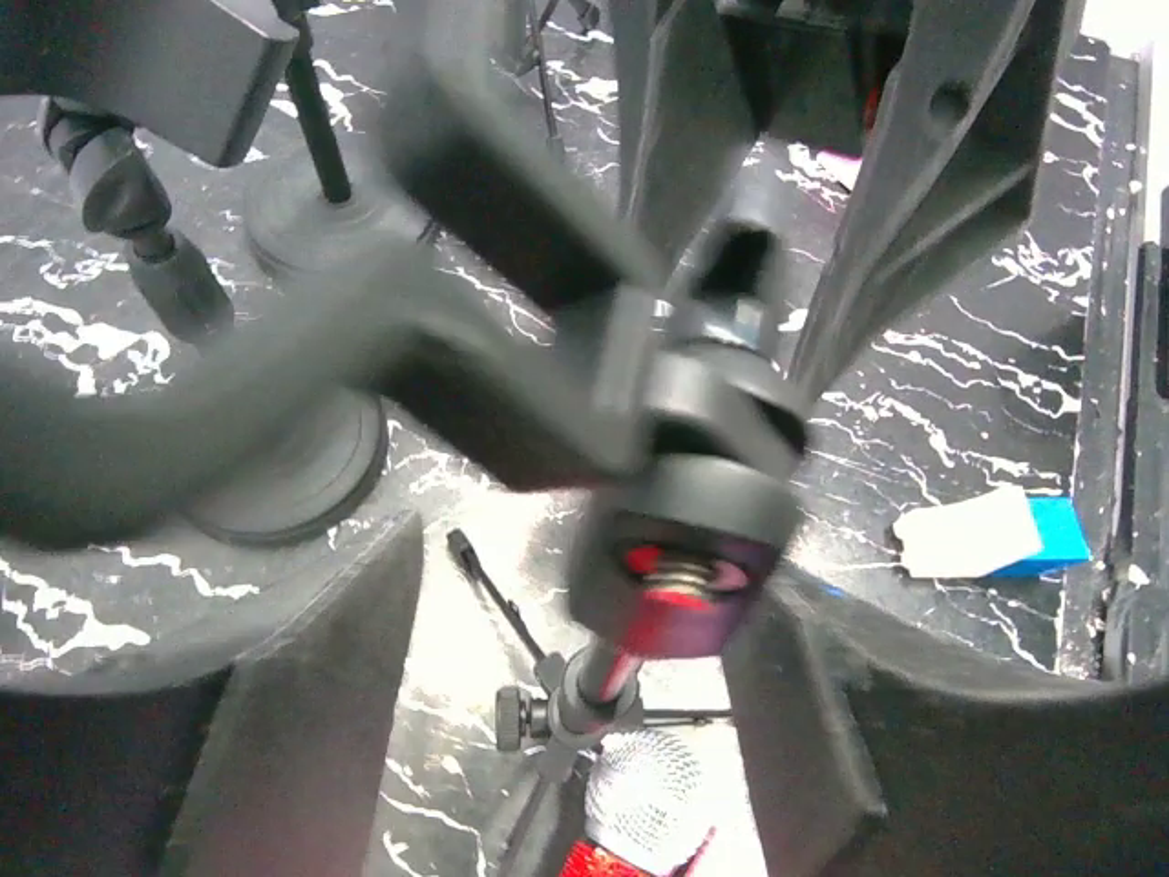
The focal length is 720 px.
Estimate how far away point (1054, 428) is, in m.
0.42
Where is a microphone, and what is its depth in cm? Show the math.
Location: (647, 795)
Opposite edges: (585, 803), (707, 803)
Apparent span = 707 - 585 = 122 px
Actual span ≈ 4.8 cm
Depth = focal length × actual span / apparent span = 720 × 4.8 / 122 = 28.3 cm
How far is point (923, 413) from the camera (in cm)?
41.2
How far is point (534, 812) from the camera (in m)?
0.30
